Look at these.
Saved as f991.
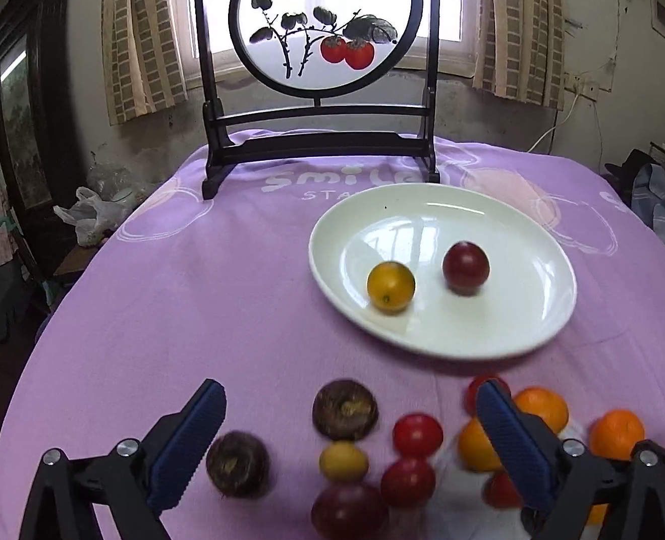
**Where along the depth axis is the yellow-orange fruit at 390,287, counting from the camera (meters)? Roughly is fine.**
I'd estimate 0.23 m.

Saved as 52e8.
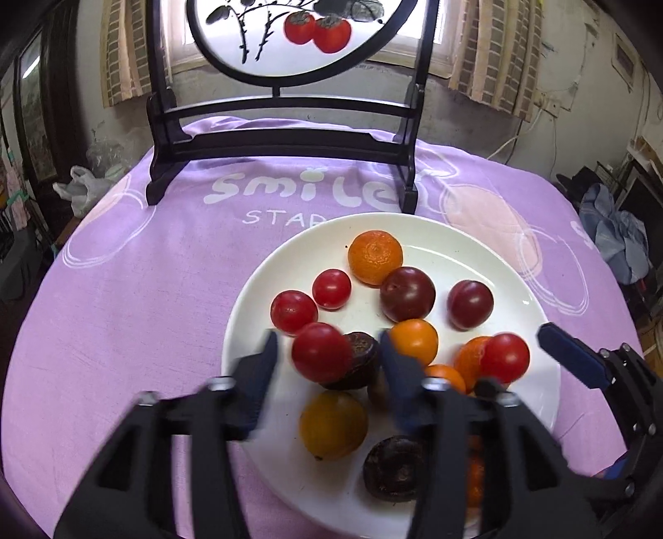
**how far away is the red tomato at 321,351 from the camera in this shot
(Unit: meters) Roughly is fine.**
Estimated at 0.12 m.

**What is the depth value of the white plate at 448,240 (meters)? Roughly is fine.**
Roughly 0.22 m from the viewpoint.

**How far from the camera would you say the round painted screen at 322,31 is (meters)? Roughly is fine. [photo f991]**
Approximately 0.35 m.

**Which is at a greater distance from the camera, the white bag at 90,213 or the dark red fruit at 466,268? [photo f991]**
The white bag is the more distant one.

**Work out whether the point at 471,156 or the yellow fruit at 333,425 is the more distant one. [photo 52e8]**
Looks like the point at 471,156.

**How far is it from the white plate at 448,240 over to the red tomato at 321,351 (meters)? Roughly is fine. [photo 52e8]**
My estimate is 0.17 m.

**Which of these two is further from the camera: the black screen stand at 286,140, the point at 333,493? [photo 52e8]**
It's the black screen stand at 286,140.

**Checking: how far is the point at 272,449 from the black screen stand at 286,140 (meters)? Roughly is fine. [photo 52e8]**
Around 0.33 m.

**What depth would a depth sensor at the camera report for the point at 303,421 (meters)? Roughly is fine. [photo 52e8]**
0.12 m or so.

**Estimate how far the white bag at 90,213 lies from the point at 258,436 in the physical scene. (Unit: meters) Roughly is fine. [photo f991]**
Around 1.10 m.

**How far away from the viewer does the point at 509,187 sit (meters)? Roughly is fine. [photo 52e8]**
About 0.34 m from the camera.

